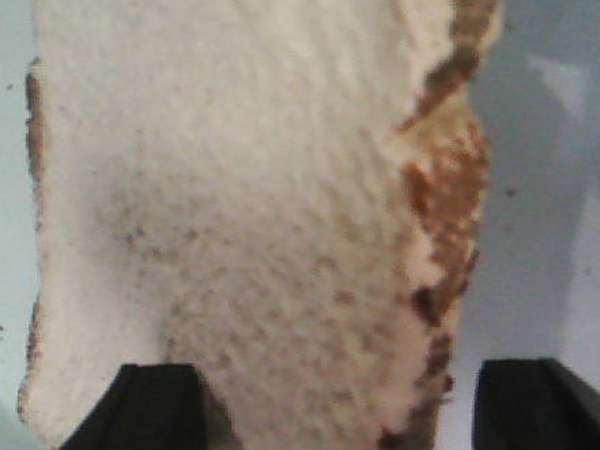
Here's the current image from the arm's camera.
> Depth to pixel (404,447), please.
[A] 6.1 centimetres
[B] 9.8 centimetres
B
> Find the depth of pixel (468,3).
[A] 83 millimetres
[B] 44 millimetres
A
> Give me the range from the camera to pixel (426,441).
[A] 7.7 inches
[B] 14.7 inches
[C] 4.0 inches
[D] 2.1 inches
C
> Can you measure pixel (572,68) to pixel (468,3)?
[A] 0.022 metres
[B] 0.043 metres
B
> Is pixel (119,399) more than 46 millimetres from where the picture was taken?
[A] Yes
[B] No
A
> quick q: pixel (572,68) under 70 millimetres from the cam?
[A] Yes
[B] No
B
